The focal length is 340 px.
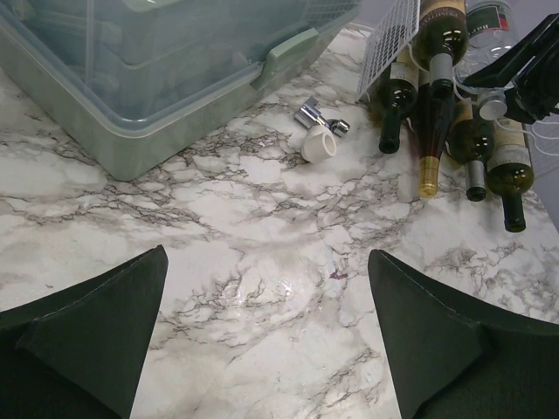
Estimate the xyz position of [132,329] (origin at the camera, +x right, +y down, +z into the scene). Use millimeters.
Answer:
(-51, 39, 115)

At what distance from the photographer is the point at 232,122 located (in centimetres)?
45.6

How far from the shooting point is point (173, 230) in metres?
0.361

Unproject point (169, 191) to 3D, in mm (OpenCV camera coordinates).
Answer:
(-125, -24, 376)

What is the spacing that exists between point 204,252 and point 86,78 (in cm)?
19.3

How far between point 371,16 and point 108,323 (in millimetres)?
791

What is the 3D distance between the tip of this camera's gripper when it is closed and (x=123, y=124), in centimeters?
18.0

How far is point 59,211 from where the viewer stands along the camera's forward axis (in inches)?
12.63

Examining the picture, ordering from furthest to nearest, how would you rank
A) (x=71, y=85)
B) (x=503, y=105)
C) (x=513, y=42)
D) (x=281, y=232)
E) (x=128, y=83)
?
(x=513, y=42), (x=503, y=105), (x=281, y=232), (x=71, y=85), (x=128, y=83)

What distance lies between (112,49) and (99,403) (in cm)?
21.1

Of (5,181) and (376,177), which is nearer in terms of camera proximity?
(5,181)

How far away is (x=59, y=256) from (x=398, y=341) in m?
0.307

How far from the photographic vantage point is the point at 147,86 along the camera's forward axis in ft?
0.804

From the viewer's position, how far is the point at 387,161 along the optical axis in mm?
561

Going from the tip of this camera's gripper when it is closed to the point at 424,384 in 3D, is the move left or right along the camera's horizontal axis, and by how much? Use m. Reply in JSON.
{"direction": "right", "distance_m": 0.045}

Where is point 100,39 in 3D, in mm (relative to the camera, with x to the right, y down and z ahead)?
(-119, -114, 221)

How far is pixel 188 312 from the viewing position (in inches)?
13.11

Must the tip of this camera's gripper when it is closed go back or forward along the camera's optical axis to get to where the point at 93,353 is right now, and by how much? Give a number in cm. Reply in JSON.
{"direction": "back", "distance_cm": 5.7}

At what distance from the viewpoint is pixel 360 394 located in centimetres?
37.3

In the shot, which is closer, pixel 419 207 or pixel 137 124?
pixel 137 124

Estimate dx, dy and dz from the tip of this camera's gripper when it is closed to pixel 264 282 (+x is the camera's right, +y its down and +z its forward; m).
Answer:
(-0.013, 0.057, 0.231)

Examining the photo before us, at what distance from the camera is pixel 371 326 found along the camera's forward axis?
41.6 cm

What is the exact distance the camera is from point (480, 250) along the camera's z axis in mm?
572

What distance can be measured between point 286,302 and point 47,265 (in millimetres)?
233

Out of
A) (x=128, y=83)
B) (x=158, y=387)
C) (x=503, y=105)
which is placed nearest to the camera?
(x=128, y=83)

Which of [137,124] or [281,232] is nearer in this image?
[137,124]

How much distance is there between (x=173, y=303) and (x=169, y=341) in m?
0.035
